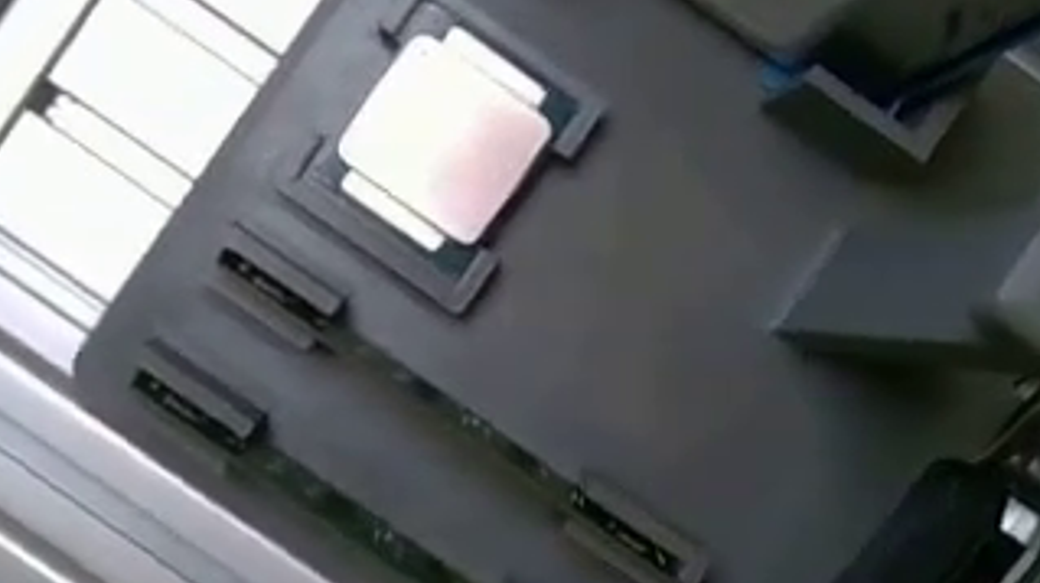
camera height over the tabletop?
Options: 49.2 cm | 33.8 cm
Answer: 33.8 cm
